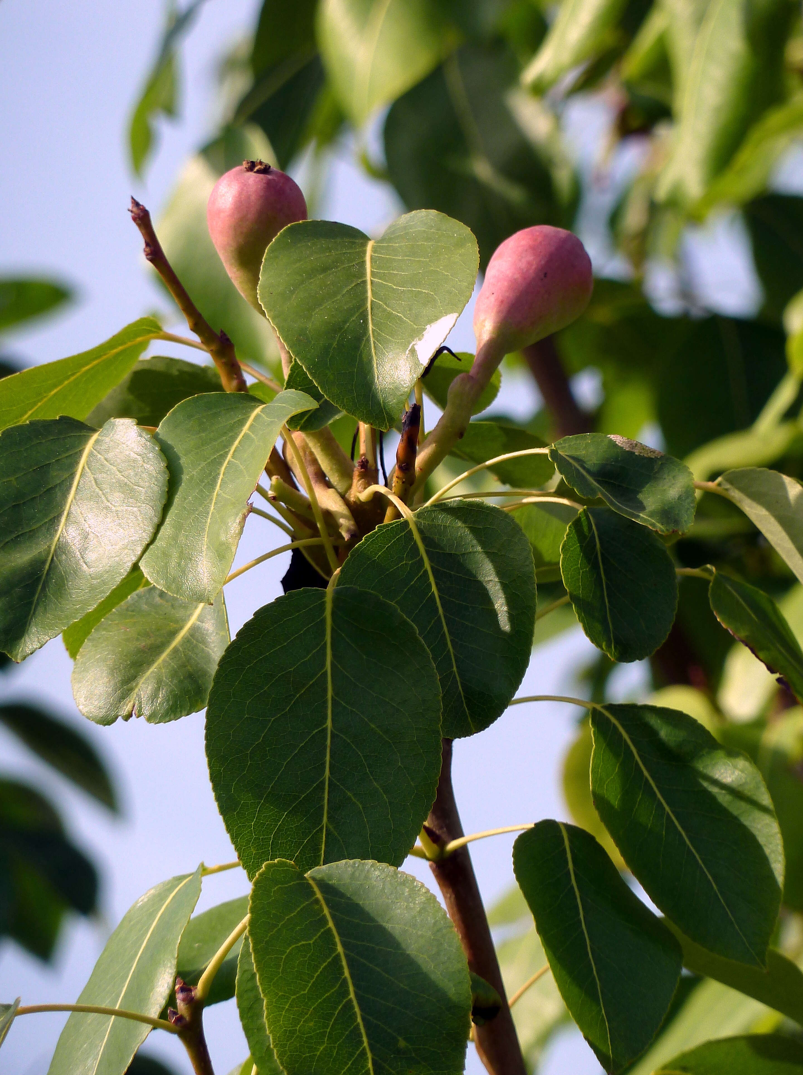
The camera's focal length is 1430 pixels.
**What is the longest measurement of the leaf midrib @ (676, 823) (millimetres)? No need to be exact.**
69 mm

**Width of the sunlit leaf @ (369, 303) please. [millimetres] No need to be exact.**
44 mm

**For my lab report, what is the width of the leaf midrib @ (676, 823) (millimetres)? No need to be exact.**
1 mm

